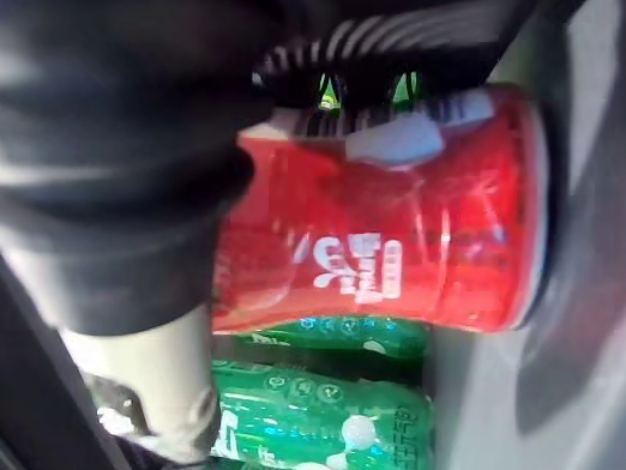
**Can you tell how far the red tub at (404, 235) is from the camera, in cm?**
Looks like 7.8 centimeters.

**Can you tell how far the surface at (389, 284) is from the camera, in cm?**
Looks like 8.3 centimeters.

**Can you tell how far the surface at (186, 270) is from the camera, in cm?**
Looks like 6.1 centimeters.

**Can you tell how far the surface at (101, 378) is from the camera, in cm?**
Looks like 6.9 centimeters.

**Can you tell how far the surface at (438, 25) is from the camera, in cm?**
Looks like 7.0 centimeters.

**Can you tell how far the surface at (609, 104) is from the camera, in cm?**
Looks like 6.4 centimeters.

